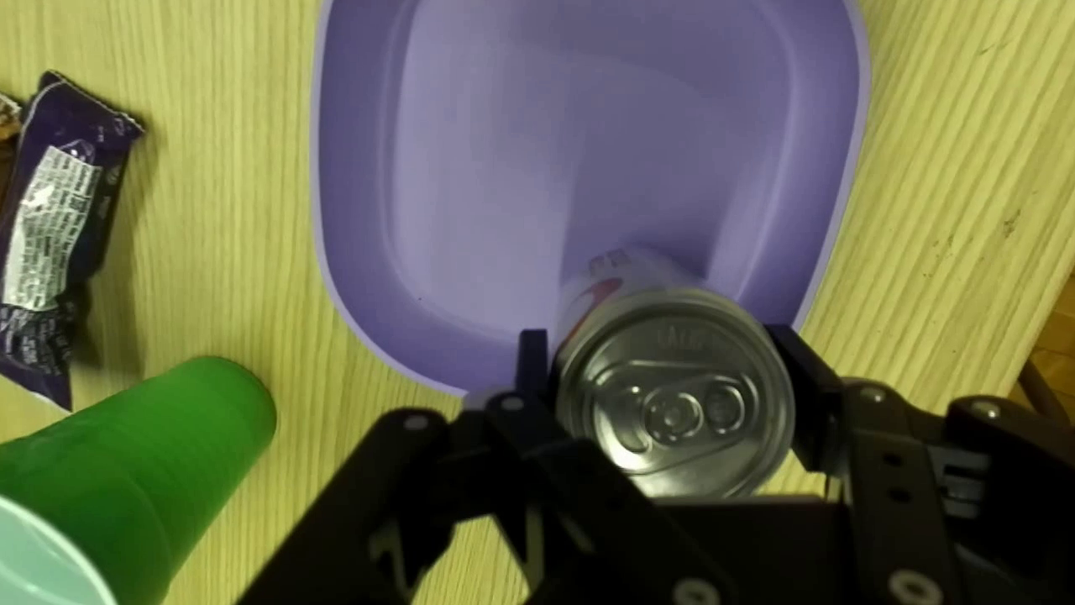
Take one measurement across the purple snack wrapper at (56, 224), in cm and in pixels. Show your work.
Actual size: about 13.3 cm
Edge pixels: (15, 382), (90, 95)
Size in pixels = sqrt((90 - 15)^2 + (382 - 95)^2) = 297 px
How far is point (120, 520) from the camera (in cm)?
19.4
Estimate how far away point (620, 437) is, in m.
0.144
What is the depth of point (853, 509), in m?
0.085
